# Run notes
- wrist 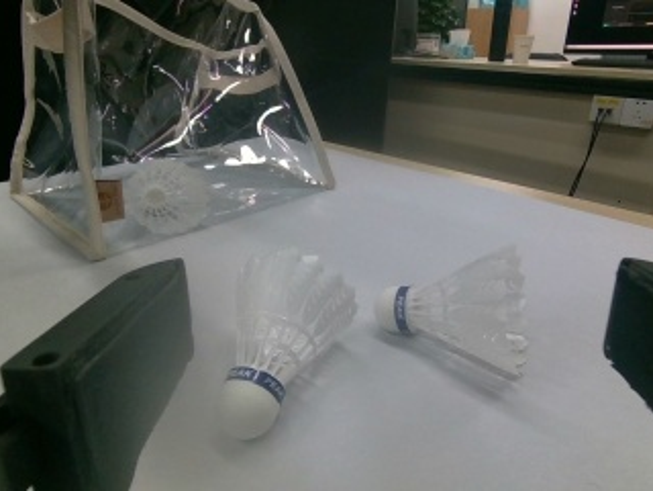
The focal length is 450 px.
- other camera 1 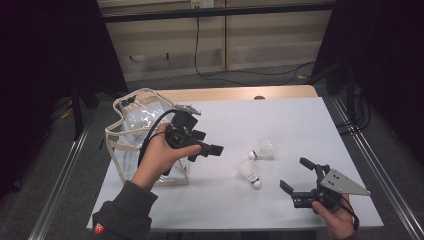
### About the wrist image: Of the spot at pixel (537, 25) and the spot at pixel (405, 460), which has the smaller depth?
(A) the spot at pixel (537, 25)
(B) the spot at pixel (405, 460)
(B)

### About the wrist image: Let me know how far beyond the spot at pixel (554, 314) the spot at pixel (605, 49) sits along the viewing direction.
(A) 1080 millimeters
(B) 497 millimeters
(A)

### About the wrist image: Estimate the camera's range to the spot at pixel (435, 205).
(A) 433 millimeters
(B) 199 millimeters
(A)

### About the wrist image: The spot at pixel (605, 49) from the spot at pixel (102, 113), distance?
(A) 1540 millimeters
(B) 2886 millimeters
(A)

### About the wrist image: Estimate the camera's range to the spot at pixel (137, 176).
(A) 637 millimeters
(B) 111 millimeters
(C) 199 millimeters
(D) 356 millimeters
(D)

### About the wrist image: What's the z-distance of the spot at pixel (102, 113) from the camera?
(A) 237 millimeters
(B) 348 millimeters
(B)

